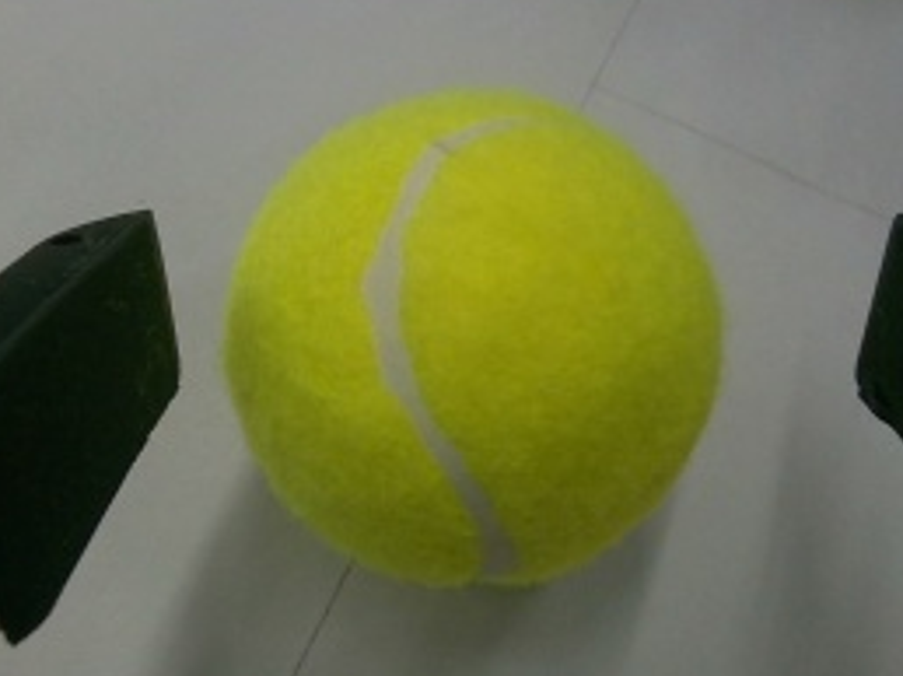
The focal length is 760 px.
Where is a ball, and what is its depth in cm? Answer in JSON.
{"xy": [477, 334], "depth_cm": 7.5}
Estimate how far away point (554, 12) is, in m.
0.176
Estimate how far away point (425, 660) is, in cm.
11.9
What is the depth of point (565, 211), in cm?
8.1
